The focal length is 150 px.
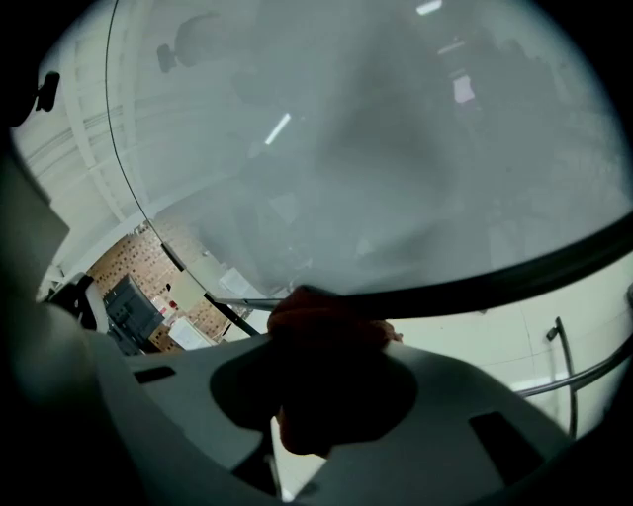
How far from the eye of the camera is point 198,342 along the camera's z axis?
153.2 cm

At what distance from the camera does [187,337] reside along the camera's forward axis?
145.9 centimetres

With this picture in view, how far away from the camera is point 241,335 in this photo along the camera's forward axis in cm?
189.0

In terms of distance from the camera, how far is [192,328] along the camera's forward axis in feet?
5.06

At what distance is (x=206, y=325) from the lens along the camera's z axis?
6.358 feet

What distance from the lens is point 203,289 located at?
42.9 centimetres

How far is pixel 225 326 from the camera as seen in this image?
2.13 m
